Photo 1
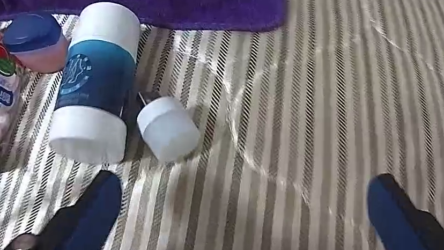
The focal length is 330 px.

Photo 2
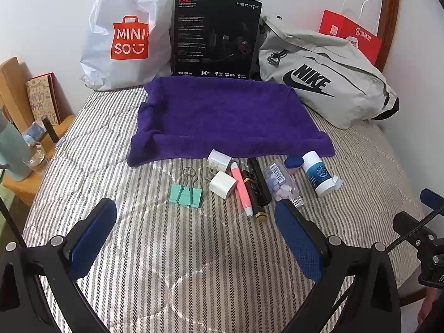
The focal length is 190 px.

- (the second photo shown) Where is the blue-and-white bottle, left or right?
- right
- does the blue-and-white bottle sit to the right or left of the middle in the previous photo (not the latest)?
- left
